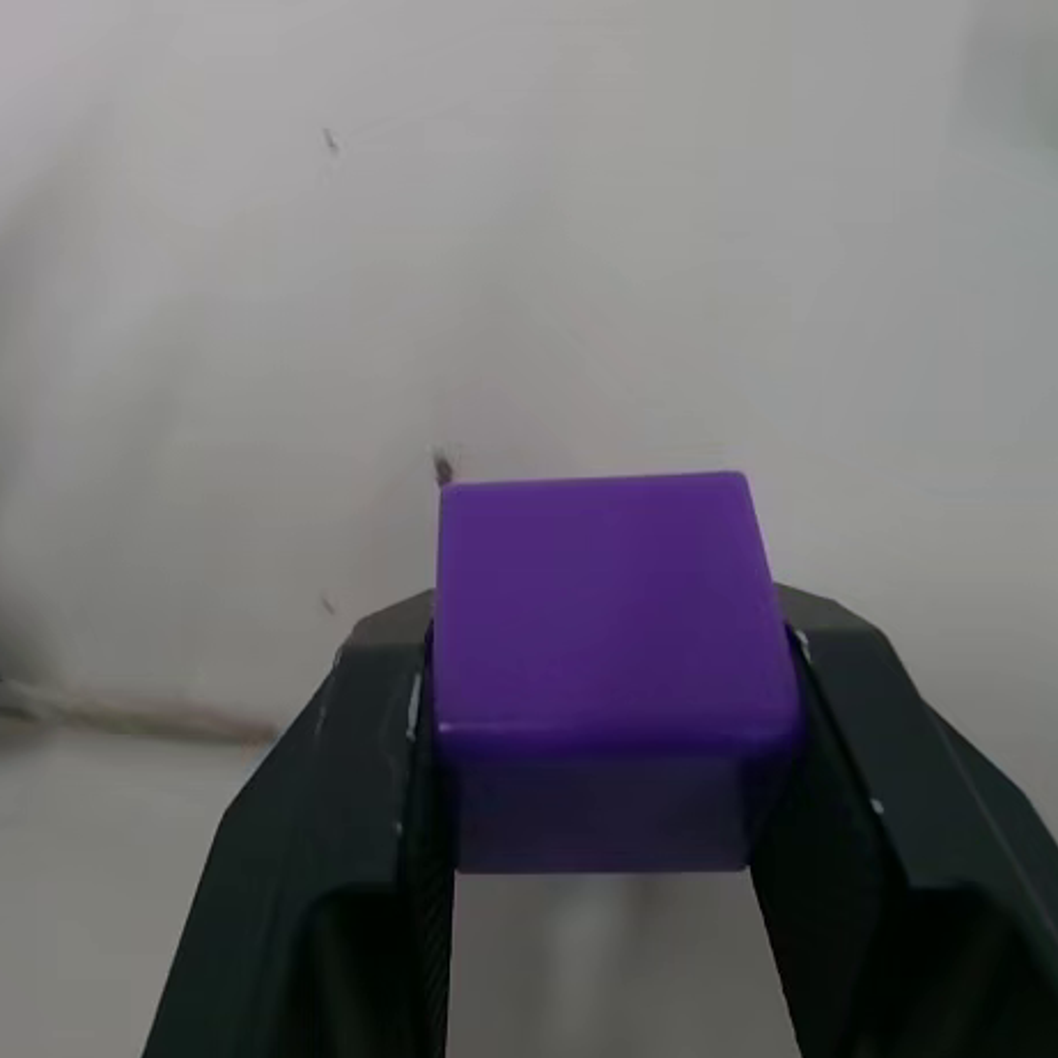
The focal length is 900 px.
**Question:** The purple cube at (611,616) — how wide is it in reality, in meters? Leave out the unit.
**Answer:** 0.028

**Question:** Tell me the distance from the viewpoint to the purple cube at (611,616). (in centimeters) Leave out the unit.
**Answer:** 7.4

